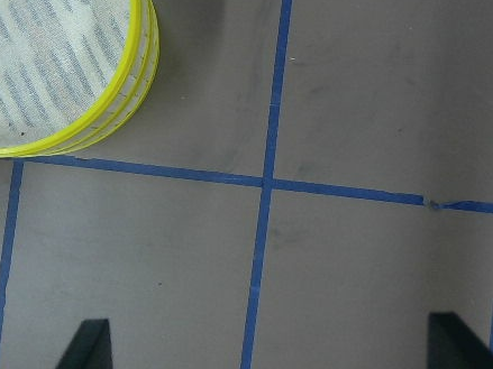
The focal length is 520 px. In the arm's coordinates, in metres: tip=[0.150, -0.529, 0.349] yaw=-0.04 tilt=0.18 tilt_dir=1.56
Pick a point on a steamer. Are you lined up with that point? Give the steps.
Steamer: at (147, 58)
Where the gripper would land: (243, 226)
Error right in the picture ≈ -0.083 m
Error up in the picture ≈ 0.153 m
Picture right, in the arm's axes = (cos(yaw), sin(yaw)) = (cos(-0.04), sin(-0.04)) = (0.999, -0.040)
Picture up, in the arm's axes = (-sin(yaw), cos(yaw)) = (0.040, 0.999)
Move = error right × picture right + error up × picture up = -0.083 × (0.999, -0.040) + 0.153 × (0.040, 0.999) = (-0.077, 0.156) m
Goal = tip + move = (0.150, -0.529) + (-0.077, 0.156) = (0.073, -0.373) m
Length of the move = √((-0.077)² + 0.156²) = 0.174 m
Lined up (within 0.02 m)? 0.174 ≥ 0.02, so no
